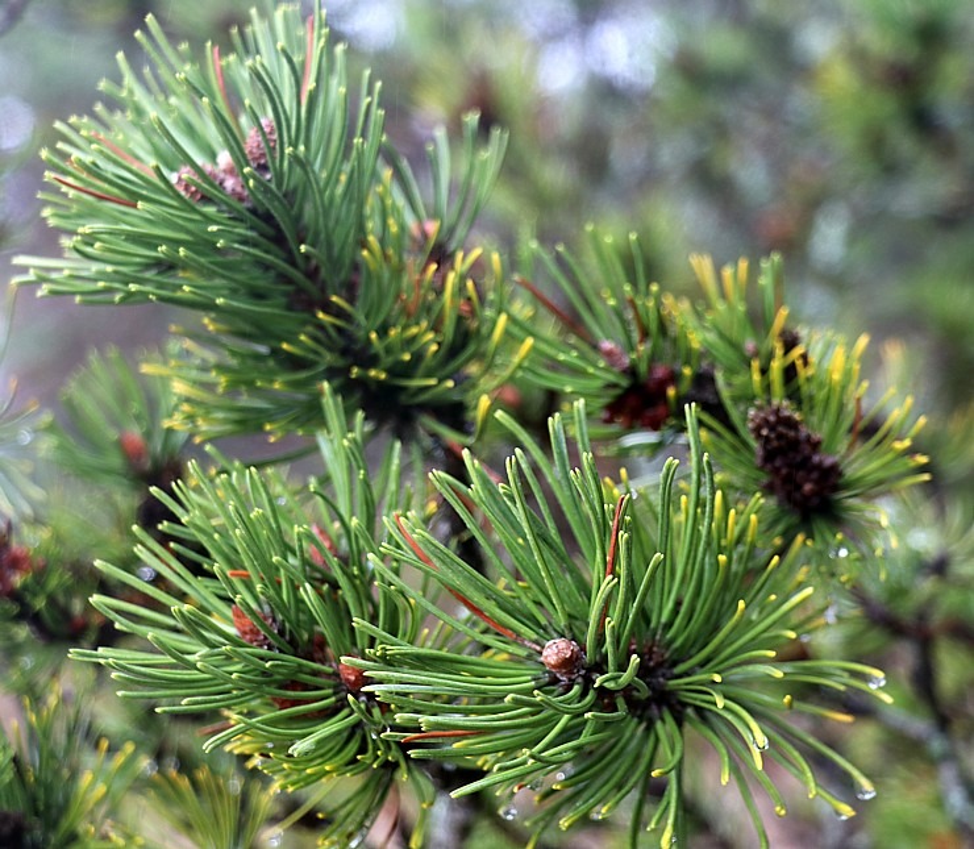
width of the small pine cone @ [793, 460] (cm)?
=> Around 1.6 cm
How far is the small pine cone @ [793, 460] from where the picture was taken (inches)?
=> Around 12.5 in
